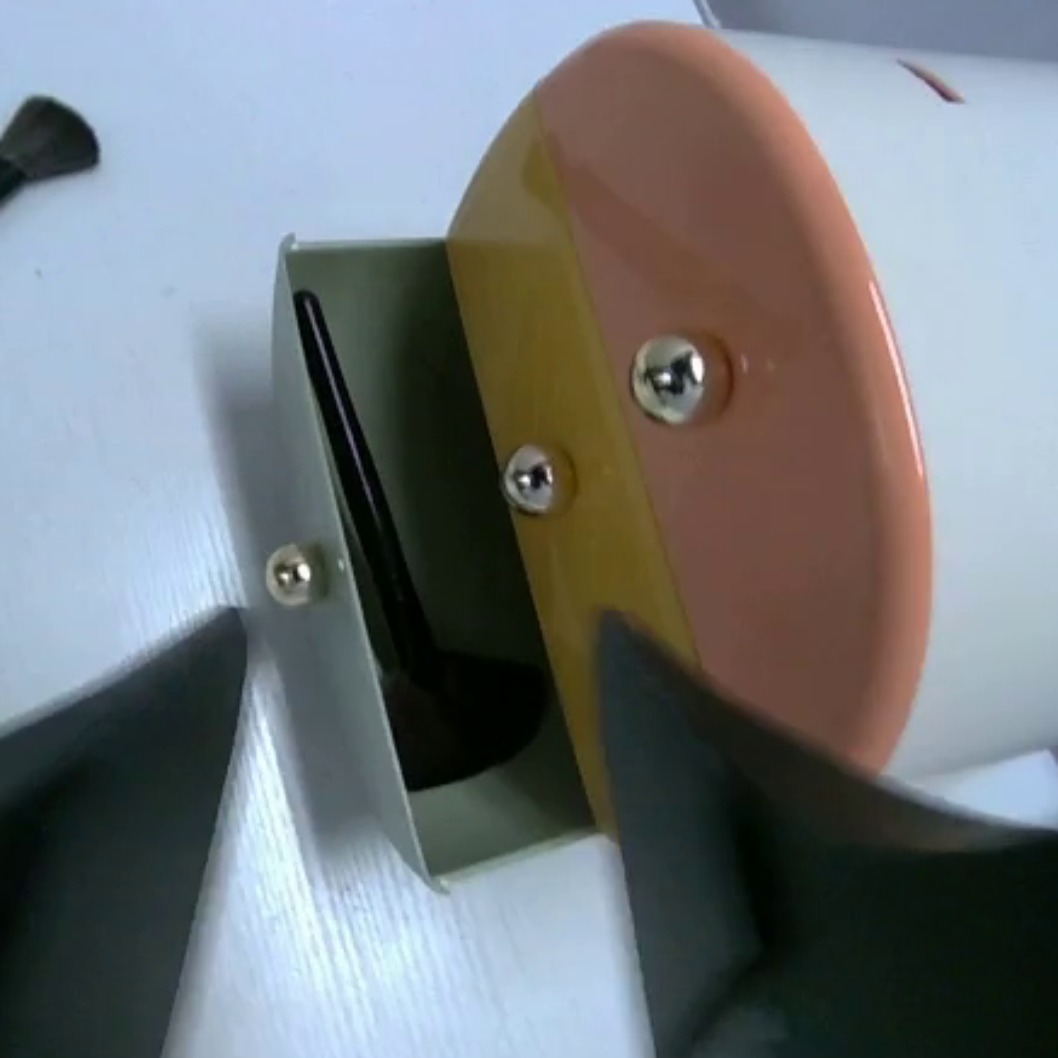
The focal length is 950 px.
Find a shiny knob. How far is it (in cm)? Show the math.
Position in the image: (667, 366)
Edges: (669, 337), (669, 422)
Size in the image = 422 - 337 = 85 px
True size ~ 1.9 cm
Distance from the camera = focal length * true size / size in the image = 950 * 1.9 / 85 = 21.2 cm
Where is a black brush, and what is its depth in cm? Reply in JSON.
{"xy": [49, 144], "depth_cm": 39.8}
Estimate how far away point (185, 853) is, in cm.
11.2
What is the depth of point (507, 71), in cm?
50.5
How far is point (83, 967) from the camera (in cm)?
8.2
